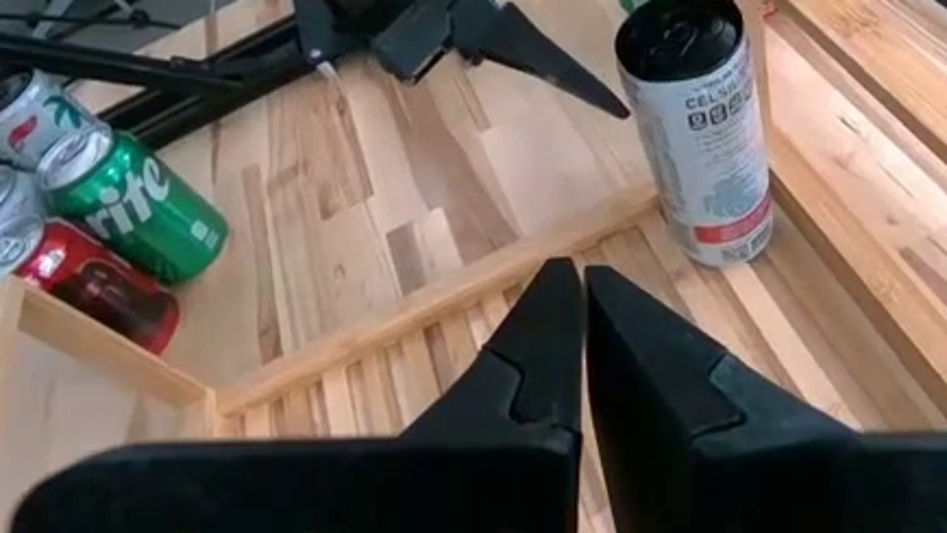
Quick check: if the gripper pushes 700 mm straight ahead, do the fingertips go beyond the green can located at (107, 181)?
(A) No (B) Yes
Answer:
B
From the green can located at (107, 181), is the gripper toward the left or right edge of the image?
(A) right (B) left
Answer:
A
